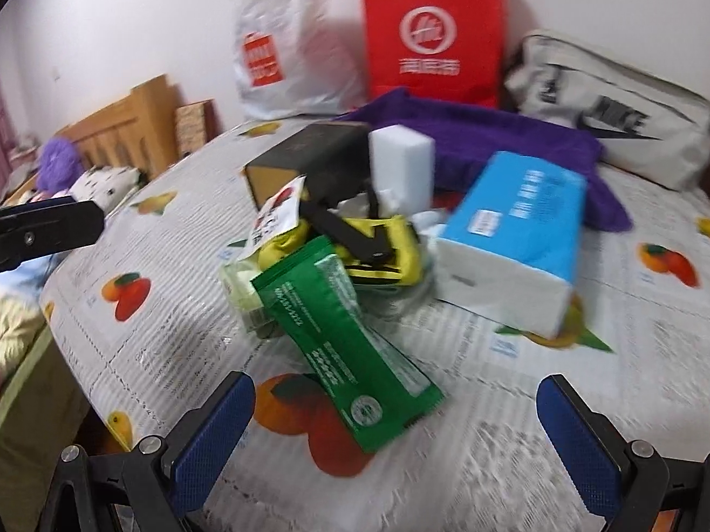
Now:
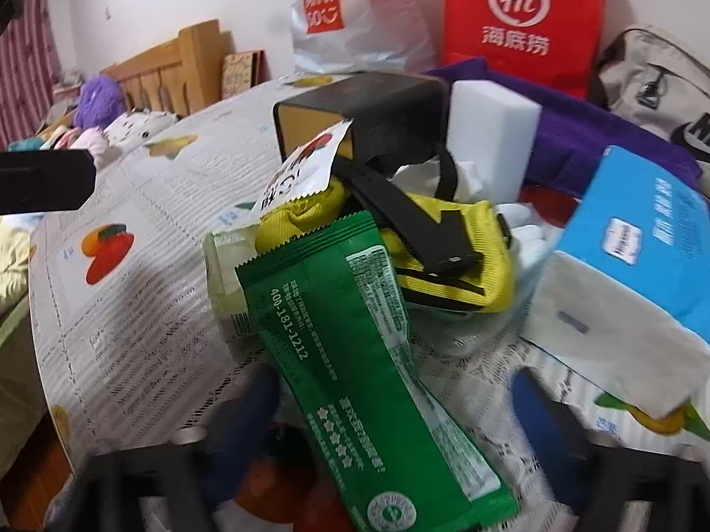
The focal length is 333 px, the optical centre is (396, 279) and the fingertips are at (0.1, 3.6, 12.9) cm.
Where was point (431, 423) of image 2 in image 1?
[378, 348]
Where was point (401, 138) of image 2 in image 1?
[340, 176]
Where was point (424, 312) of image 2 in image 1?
[370, 291]
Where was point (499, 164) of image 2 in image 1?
[408, 187]
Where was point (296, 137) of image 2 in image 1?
[266, 190]
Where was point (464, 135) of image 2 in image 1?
[382, 170]
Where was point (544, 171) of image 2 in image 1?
[452, 180]
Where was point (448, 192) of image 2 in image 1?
[375, 213]
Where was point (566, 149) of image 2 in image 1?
[467, 160]
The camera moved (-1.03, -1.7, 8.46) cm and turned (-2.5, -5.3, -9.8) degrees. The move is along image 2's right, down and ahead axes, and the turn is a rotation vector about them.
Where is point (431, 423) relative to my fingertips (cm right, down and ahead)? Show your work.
Same point in image 1: (378, 348)
Lens distortion: too large to triangulate
Estimated depth ≈ 10.0 cm
Right of the camera ≈ 1.1 cm
Down from the camera ≈ 4.6 cm
Offset = (right, down, depth) − fingertips = (1.1, 4.6, 10.0) − (0.1, 3.6, 12.9) = (1.0, 1.0, -2.9) cm
If I closed now, would that point be between the fingertips? maybe
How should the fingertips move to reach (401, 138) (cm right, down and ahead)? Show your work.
Same point in image 1: (340, 176)
Lens distortion: too large to triangulate
Estimated depth ≈ 22.1 cm
Right of the camera ≈ 0.4 cm
Down from the camera ≈ -10.0 cm
Offset = (right, down, depth) − fingertips = (0.4, -10.0, 22.1) − (0.1, 3.6, 12.9) = (0.3, -13.6, 9.2) cm
If I closed now, would that point be between the fingertips? no
